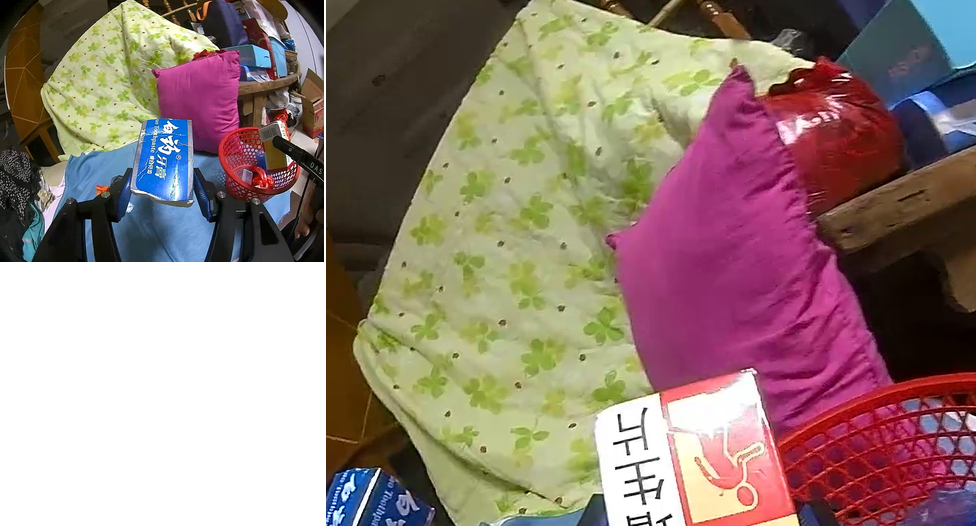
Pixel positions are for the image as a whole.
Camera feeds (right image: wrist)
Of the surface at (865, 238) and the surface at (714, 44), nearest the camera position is the surface at (865, 238).
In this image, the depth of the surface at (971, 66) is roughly 35.2 cm.
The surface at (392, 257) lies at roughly 130.5 cm from the camera.
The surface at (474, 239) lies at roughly 124.2 cm from the camera.
